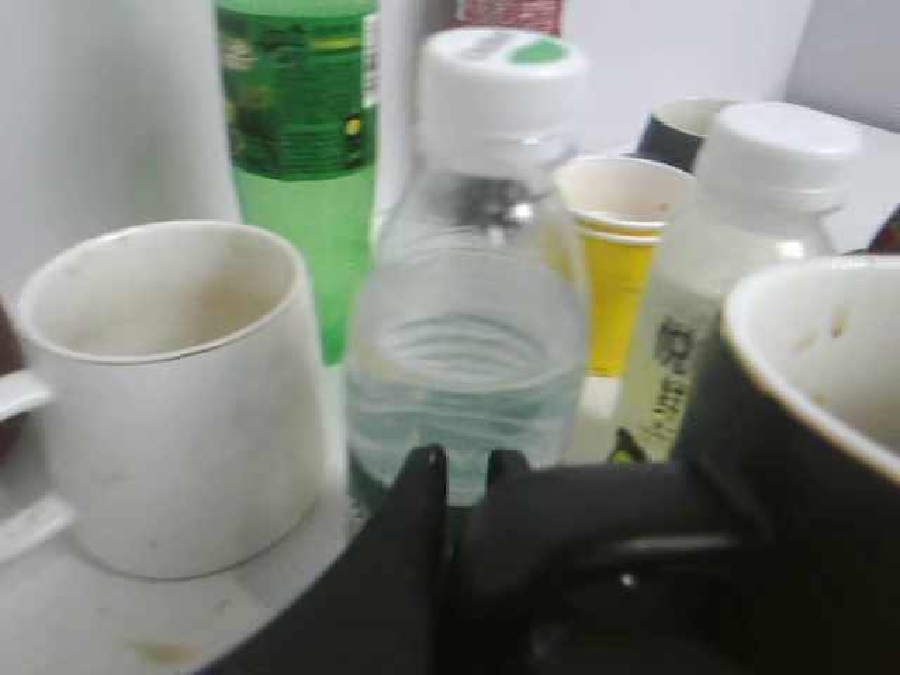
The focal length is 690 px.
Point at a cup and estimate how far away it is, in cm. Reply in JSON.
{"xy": [170, 386], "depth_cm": 18.6}
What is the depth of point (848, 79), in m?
0.722
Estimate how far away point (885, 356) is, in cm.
11.1
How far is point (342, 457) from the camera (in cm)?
26.7
